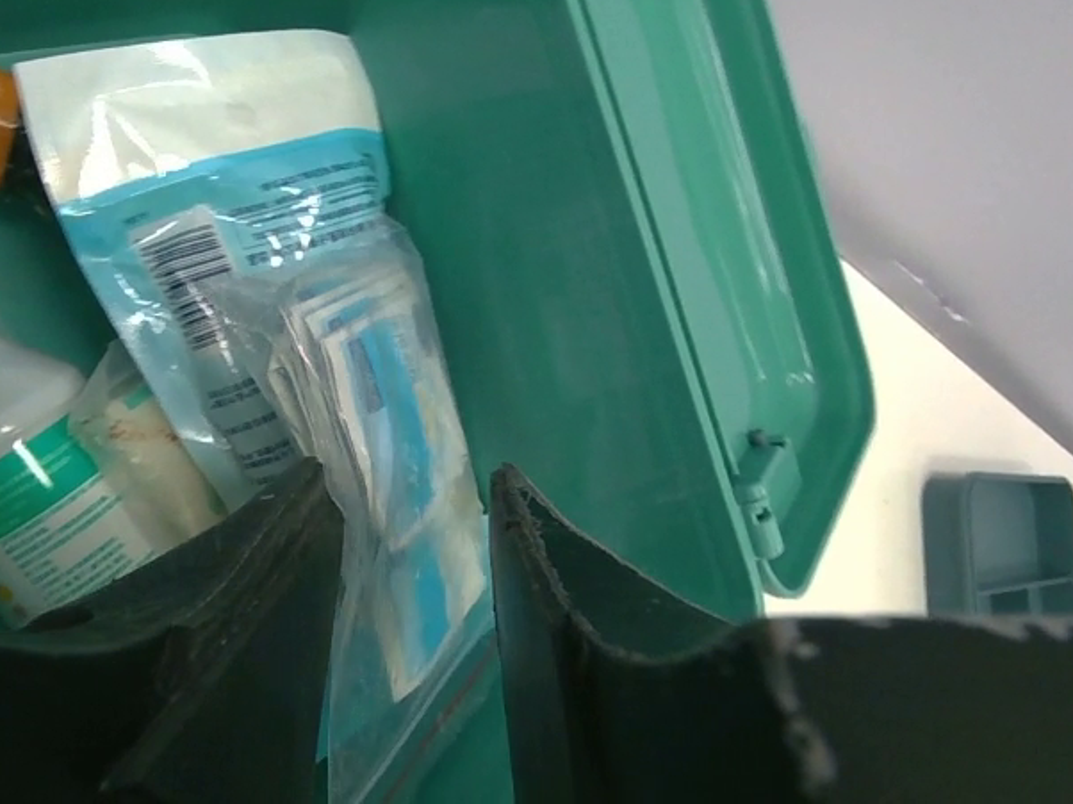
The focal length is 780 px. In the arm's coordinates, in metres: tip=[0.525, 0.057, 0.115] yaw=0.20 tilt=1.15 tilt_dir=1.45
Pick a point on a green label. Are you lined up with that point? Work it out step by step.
Green label: at (18, 487)
Where the gripper would land, going straight down: (354, 473)
Gap right in the image ≈ -0.062 m
Gap up in the image ≈ -0.004 m
Image right, in the arm's axes = (cos(yaw), sin(yaw)) = (cos(0.20), sin(0.20)) = (0.980, 0.199)
Image up, in the arm's axes = (-sin(yaw), cos(yaw)) = (-0.199, 0.980)
Move = gap right × image right + gap up × image up = -0.062 × (0.980, 0.199) + (-0.004) × (-0.199, 0.980) = (-0.060, -0.016) m
Target = tip + move = (0.525, 0.057) + (-0.060, -0.016) = (0.465, 0.041) m
Length of the move = √((-0.060)² + (-0.016)²) = 0.062 m
Lined up (within 0.02 m)? 0.062 ≥ 0.02, so no
